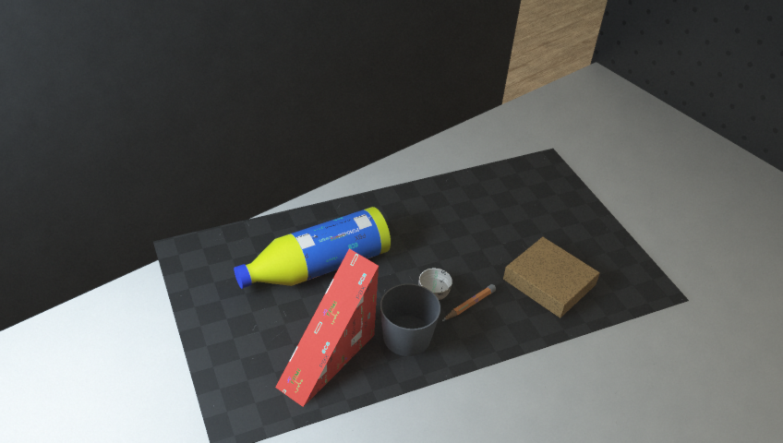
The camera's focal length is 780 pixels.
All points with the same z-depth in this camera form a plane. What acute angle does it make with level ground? Approximately 47 degrees
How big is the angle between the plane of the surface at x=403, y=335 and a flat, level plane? Approximately 84 degrees
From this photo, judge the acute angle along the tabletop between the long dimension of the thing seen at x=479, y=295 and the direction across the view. Approximately 40 degrees
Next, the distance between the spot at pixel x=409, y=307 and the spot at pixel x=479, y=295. Approximately 105 mm
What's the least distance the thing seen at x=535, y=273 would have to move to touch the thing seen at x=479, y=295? Approximately 26 mm
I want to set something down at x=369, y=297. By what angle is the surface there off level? Approximately 90 degrees
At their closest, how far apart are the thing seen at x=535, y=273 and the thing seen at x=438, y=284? Approximately 80 mm
